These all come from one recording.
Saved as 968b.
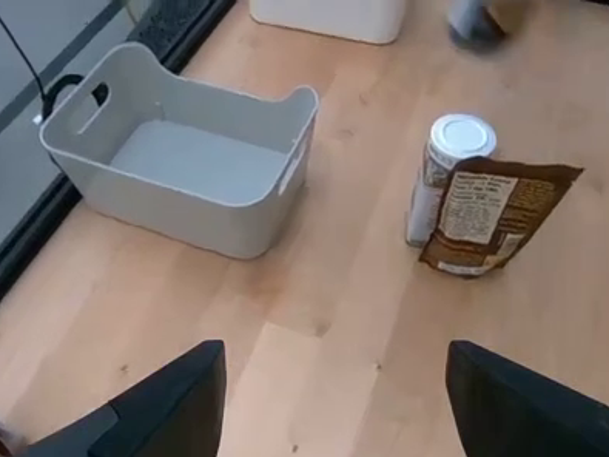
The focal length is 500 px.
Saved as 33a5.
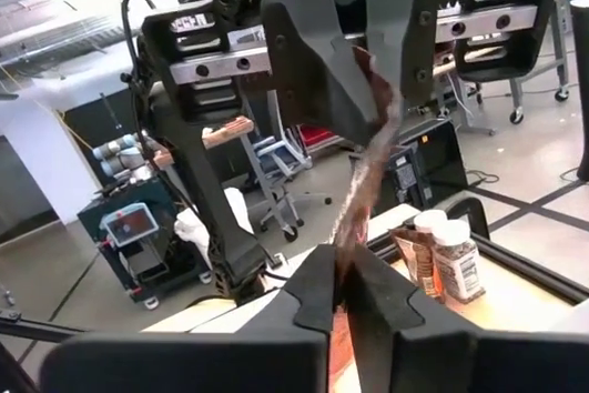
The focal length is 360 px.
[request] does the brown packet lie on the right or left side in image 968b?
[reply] right
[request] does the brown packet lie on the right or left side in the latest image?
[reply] right
